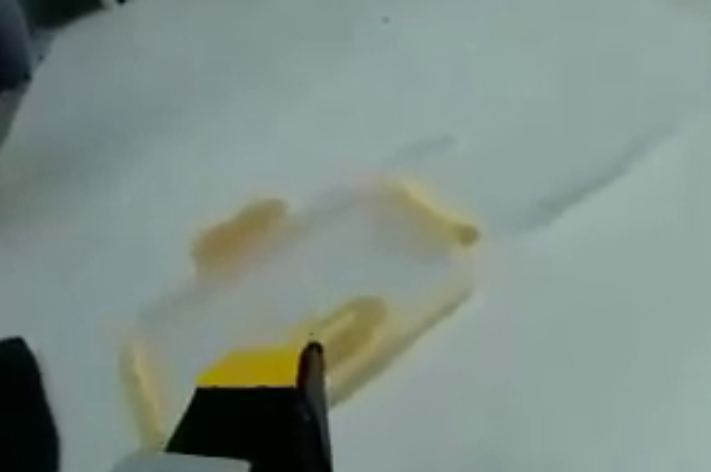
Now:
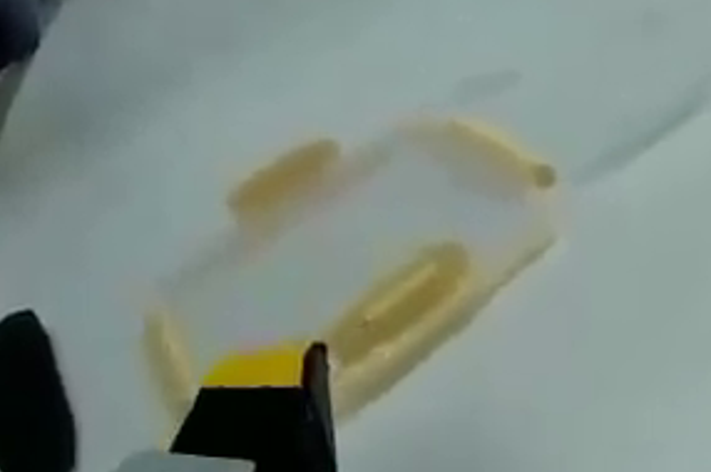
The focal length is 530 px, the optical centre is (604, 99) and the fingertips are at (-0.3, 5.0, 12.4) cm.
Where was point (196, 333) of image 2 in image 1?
[162, 367]
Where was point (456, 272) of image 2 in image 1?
[372, 322]
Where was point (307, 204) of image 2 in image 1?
[258, 256]
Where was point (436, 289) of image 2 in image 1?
[353, 338]
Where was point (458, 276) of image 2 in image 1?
[374, 327]
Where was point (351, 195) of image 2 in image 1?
[296, 249]
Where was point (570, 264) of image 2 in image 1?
[482, 317]
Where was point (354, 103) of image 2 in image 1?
[318, 154]
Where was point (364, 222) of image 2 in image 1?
[306, 274]
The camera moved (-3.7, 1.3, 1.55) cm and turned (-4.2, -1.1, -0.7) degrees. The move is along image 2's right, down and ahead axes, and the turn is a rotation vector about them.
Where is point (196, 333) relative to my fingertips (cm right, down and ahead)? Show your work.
Same point in image 1: (162, 367)
Lens distortion: too large to triangulate
Depth by eye ≈ 15.9 cm
Right of the camera ≈ -17.5 cm
Down from the camera ≈ 10.0 cm
From the fingertips = (right, down, depth) - fingertips = (-17.5, 10.0, 15.9) - (-0.3, 5.0, 12.4) = (-17.2, 5.0, 3.5) cm
Would closing now pinch that exact spot? no
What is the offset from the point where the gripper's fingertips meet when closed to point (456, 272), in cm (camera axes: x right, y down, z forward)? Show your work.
Same point in image 1: (372, 322)
Lens distortion: too large to triangulate
Depth by eye ≈ 17.7 cm
Right of the camera ≈ -5.3 cm
Down from the camera ≈ 6.2 cm
From the fingertips = (right, down, depth) - fingertips = (-5.3, 6.2, 17.7) - (-0.3, 5.0, 12.4) = (-5.0, 1.2, 5.3) cm
Would closing now pinch that exact spot? no
